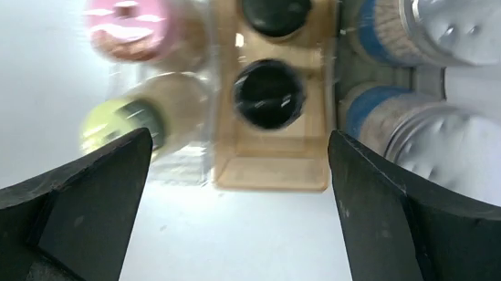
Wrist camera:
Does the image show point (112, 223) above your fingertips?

No.

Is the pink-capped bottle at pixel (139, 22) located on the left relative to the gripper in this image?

yes

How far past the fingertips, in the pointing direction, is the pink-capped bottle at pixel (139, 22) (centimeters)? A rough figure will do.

8 cm or so.

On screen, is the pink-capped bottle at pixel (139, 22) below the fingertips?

No.

